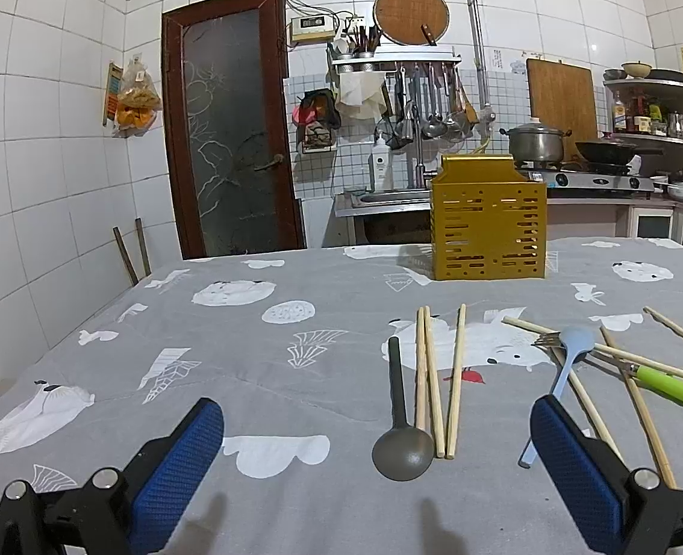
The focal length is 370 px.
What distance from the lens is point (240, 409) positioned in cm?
25.9

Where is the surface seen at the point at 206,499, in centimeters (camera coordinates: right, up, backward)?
(-8.1, -12.5, -17.7)

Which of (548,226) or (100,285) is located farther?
(100,285)

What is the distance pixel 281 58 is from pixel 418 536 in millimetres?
1850

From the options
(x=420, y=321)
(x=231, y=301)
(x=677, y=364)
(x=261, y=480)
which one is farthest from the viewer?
(x=231, y=301)

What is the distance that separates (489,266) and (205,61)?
1764 mm

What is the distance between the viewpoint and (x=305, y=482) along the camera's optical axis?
18.7 cm

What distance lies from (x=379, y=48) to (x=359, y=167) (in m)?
0.593

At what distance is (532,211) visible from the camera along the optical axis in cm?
42.5

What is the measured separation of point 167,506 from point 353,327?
1.020ft

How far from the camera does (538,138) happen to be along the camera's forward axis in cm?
128.4

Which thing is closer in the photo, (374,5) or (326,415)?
(326,415)

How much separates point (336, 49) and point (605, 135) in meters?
1.313

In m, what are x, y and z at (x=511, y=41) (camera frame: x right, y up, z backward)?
(0.835, 1.241, -1.491)

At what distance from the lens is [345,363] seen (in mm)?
308

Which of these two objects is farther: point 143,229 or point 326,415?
point 143,229

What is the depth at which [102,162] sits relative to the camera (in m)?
1.426

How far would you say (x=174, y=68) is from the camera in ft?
5.044

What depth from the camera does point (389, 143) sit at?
1.620m

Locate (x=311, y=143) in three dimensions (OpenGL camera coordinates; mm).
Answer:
(-136, 569, -1512)

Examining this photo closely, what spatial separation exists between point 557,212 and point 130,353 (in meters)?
1.416

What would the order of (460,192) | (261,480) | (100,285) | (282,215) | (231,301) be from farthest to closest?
(282,215) → (100,285) → (231,301) → (460,192) → (261,480)

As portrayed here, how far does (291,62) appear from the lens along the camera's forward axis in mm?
1548
